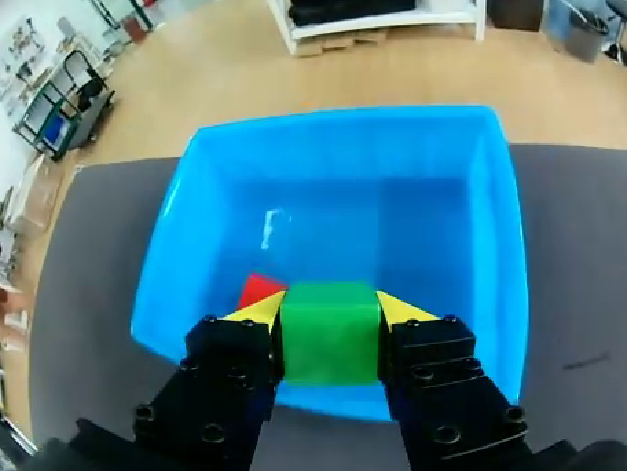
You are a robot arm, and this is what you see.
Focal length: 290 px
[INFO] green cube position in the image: (x=330, y=332)
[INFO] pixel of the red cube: (x=257, y=288)
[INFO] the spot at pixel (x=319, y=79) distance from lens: 132.5 centimetres
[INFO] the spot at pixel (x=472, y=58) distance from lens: 107.2 centimetres
